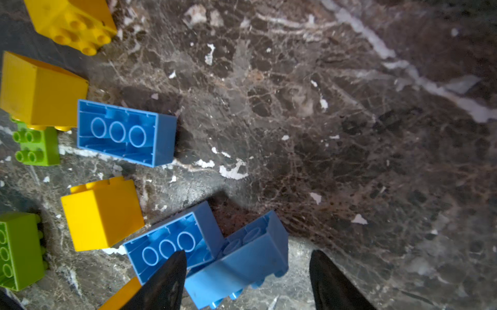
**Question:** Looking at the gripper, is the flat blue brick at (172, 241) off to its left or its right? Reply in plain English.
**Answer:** Hmm, left.

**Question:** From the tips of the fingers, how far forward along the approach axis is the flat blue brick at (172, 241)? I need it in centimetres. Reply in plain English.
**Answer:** Still 2.0 centimetres.

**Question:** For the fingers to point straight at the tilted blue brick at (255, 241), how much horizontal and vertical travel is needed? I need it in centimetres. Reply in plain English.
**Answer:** Slide 0.6 centimetres to the right and 1.1 centimetres up.

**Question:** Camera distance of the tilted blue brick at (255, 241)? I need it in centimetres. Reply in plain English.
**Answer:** The depth is 9.1 centimetres.

